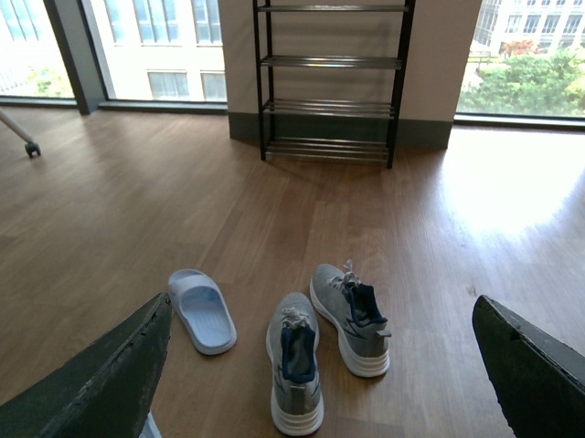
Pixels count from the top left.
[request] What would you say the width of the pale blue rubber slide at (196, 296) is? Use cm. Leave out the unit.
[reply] 8.9
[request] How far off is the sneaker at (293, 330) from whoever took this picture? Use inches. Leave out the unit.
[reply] 20.7
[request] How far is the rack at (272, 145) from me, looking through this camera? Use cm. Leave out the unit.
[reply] 158.2
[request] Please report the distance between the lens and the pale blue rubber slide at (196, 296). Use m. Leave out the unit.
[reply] 0.756
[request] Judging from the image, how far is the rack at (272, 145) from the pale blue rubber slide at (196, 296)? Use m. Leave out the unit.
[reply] 0.967
